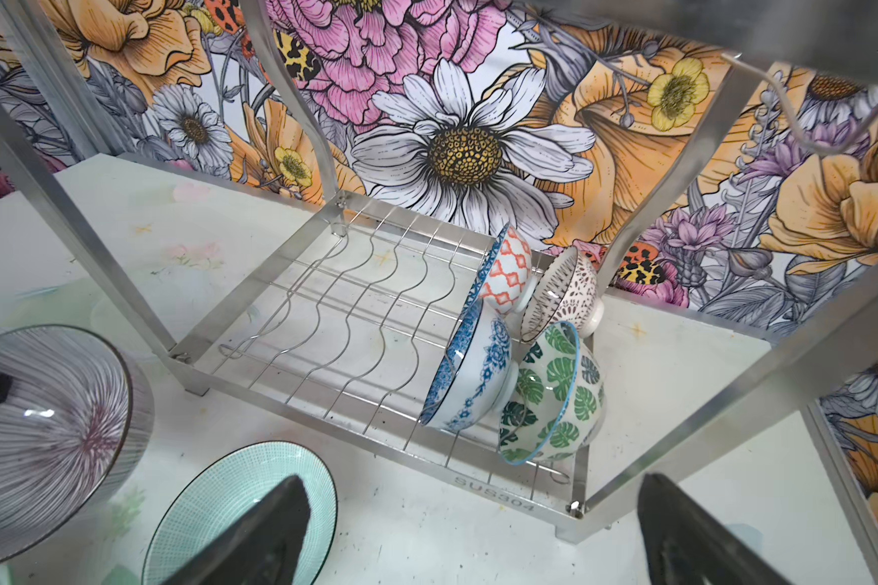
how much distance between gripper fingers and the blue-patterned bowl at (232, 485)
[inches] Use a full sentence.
Distance from the claw tips to the blue-patterned bowl at (232, 485) is estimated at 10.2 inches.
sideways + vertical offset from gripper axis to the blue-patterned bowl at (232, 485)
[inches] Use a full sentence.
In the gripper frame, pointing the fingers straight at the blue-patterned bowl at (232, 485) calls for a shift of 7.2 inches to the left and 5.8 inches down.
